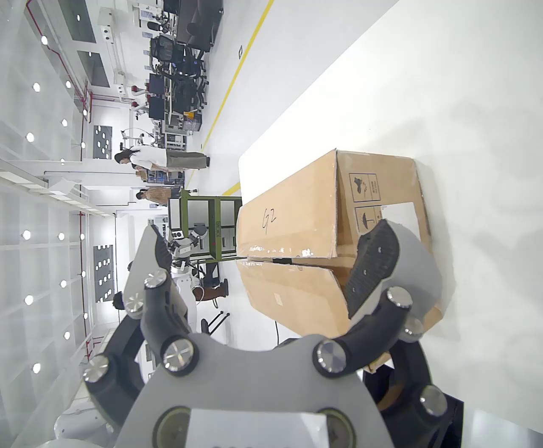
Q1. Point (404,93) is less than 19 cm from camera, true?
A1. no

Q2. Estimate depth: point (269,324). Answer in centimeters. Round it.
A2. Approximately 208 cm.

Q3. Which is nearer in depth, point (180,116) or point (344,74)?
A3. Should be point (344,74).

